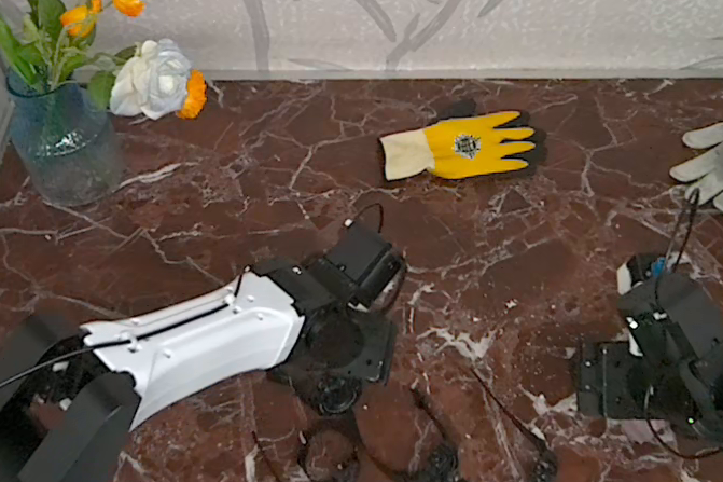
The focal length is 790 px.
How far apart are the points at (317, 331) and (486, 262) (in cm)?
43.1
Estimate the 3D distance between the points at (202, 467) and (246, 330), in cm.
36.7
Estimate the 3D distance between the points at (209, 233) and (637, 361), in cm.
57.1
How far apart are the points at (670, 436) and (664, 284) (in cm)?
35.1
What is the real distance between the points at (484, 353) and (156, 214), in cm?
47.0
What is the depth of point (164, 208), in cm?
107.9
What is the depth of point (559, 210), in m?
1.077
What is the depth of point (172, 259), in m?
1.028
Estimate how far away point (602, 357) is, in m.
0.706
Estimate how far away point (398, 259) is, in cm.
73.6
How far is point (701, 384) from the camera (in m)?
0.581
